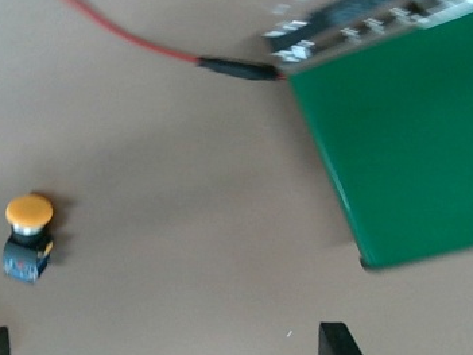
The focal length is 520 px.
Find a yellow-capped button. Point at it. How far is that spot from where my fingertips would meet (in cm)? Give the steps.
Where the fingertips would meet: at (168, 335), depth ≈ 16.4 cm
Yellow-capped button: at (27, 212), depth ≈ 45.2 cm
Ahead = object depth − fingertip depth = 45.2 − 16.4 = 28.8 cm
Right of the fingertips ≈ -14.0 cm
Down from the fingertips ≈ 0.2 cm
Distance = √(ahead² + right² + down²) = √(28.8² + (-14.0)² + 0.2²) = 32.0 cm
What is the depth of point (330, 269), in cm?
44.4
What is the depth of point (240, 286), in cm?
47.0
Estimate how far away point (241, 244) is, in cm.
45.1
